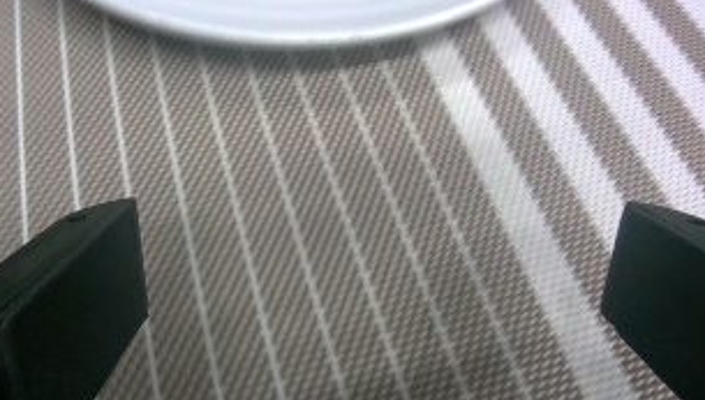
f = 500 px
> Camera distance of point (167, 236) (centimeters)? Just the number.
12.0
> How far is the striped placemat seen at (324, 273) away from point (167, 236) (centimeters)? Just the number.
3.9
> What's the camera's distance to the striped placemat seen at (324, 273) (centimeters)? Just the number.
11.9
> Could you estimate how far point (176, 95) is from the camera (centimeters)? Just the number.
13.8
